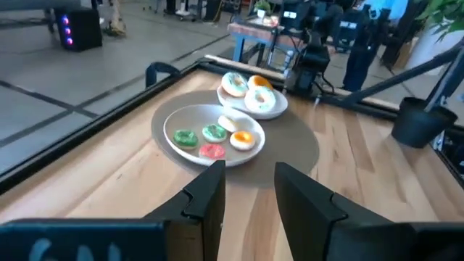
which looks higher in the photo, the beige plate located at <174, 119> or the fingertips The beige plate located at <174, 119> is higher in the photo.
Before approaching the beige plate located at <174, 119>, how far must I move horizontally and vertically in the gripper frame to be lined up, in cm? Go 13.4 cm left and 8.4 cm down.
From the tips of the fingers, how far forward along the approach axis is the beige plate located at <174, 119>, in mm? Something like 367 mm.
